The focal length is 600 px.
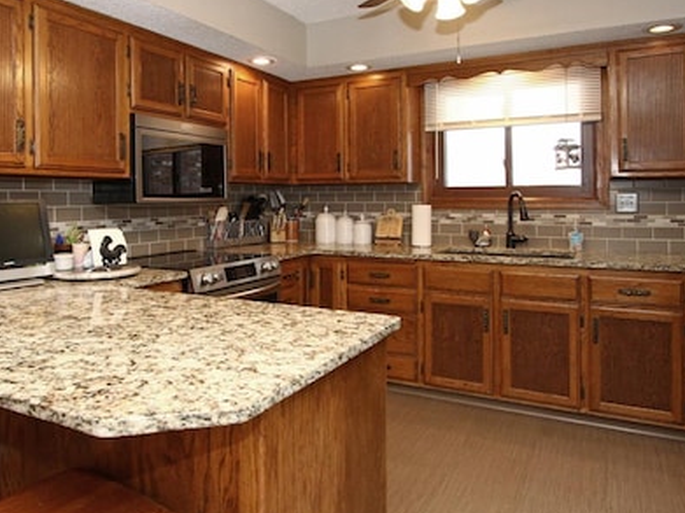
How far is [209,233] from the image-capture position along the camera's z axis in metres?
4.08

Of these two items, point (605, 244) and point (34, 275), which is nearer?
point (34, 275)

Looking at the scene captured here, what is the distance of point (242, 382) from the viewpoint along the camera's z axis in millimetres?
1071

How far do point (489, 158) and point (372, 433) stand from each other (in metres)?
2.99

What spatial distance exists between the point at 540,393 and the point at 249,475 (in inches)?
109

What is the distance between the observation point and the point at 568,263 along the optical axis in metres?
3.44

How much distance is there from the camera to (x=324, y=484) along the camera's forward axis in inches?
54.4

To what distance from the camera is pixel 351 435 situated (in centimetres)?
152

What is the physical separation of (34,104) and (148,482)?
1894mm

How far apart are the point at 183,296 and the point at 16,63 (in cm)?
127

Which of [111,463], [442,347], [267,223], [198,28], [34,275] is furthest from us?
[267,223]

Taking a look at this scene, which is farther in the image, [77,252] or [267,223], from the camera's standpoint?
[267,223]

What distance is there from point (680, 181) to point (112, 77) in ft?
10.5

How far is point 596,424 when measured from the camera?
3.50 meters

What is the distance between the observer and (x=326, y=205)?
15.6ft

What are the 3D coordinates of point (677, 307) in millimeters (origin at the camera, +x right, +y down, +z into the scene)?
(1645, 256, 3257)

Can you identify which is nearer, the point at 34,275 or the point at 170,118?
the point at 34,275

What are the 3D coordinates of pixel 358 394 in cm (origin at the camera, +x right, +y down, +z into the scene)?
(4, 36, 156)

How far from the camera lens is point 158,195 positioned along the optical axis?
3173 mm

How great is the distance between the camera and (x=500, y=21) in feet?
11.8

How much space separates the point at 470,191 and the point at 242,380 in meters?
3.44

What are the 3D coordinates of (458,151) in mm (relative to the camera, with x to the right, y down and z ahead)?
(780, -726, 4340)

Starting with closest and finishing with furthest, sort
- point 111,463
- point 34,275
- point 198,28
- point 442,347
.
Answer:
1. point 111,463
2. point 34,275
3. point 198,28
4. point 442,347
